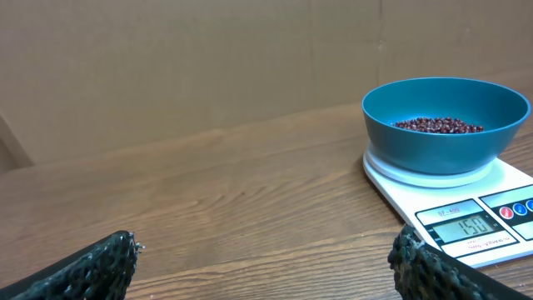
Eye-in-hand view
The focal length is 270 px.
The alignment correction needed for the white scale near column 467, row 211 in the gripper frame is 21 cm right and 10 cm down.
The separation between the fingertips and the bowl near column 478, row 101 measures 38 cm.
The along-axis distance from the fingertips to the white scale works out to 15 cm.
